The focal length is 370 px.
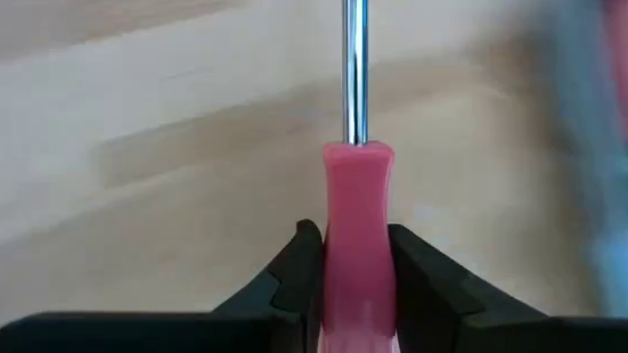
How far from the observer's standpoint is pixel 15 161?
0.106 m

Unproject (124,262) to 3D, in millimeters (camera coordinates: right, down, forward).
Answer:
(-61, 28, 116)

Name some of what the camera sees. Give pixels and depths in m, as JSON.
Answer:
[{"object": "wooden table", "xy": [111, 107], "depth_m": 0.111}]

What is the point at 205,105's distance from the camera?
0.118 meters

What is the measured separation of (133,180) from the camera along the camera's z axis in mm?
115

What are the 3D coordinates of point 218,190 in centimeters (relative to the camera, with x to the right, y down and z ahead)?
(-3.2, 0.5, 12.1)

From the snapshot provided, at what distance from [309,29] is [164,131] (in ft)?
0.192

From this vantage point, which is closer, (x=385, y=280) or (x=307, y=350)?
(x=307, y=350)

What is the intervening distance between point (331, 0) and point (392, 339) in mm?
106

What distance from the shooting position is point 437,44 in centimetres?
13.7

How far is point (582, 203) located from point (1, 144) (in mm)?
216

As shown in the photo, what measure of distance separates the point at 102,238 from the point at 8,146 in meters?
0.037

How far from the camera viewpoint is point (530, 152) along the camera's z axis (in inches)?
5.93

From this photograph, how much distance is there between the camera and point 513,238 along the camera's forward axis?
15.2 cm

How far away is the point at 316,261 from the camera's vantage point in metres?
0.079

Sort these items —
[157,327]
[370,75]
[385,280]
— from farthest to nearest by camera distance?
[370,75] > [385,280] > [157,327]

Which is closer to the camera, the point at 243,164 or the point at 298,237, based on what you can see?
the point at 298,237

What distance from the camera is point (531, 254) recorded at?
15.5 cm
